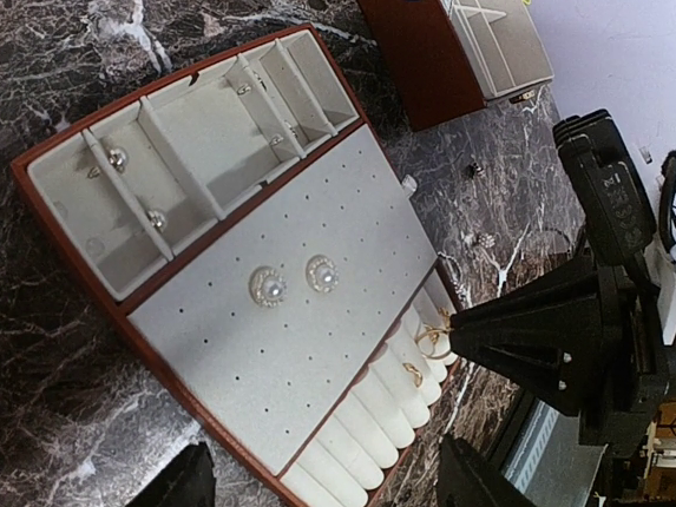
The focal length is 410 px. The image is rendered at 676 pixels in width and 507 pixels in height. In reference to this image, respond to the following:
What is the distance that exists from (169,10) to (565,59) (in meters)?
0.70

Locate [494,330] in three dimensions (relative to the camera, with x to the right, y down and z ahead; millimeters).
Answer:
(76, 37, 183)

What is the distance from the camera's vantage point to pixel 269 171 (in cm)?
16.4

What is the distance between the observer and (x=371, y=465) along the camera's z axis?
183 mm

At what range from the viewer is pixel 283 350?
6.12 inches

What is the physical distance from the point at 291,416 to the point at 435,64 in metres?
0.22

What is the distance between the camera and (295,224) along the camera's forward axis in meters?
0.17

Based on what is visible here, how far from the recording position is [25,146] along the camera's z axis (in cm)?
11.3

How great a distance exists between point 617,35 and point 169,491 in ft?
2.62

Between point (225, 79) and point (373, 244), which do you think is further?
point (373, 244)

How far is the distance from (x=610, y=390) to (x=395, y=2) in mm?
254

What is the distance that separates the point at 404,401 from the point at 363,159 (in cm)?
12.6

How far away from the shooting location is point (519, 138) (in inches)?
16.67

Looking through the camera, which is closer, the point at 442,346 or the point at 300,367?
the point at 300,367

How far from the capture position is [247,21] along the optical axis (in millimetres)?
186

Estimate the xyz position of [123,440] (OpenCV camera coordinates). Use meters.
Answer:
(-0.081, 0.072, 0.127)

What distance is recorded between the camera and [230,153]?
161mm

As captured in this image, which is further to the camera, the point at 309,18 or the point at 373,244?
the point at 309,18

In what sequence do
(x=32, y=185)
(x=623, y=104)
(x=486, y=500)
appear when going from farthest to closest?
(x=623, y=104) > (x=32, y=185) > (x=486, y=500)

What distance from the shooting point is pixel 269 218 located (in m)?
0.16

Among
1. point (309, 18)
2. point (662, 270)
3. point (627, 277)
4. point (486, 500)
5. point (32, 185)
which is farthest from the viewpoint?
point (309, 18)

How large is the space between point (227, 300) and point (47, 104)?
104 millimetres

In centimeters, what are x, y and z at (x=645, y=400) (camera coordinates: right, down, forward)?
(12.0, 5.7, 11.9)
